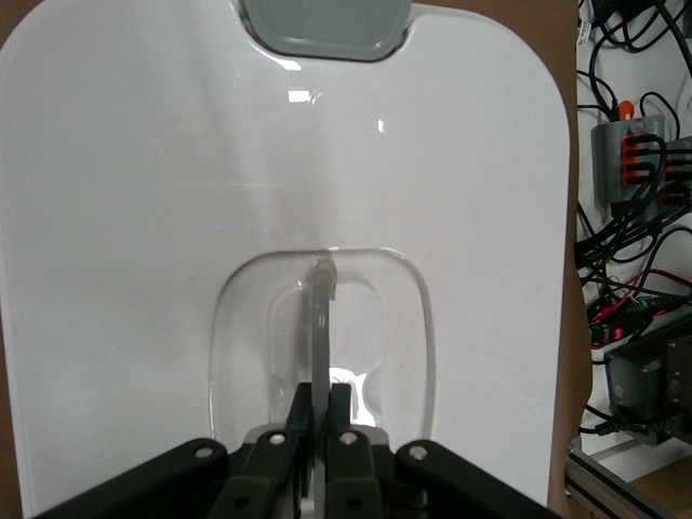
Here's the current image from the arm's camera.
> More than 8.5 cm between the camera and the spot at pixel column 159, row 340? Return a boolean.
true
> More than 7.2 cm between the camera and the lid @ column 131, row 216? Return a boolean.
true
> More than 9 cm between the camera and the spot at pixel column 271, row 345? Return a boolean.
true
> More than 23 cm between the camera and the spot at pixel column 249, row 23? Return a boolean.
false
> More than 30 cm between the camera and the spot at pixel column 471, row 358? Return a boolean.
false
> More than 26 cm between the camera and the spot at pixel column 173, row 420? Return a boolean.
false
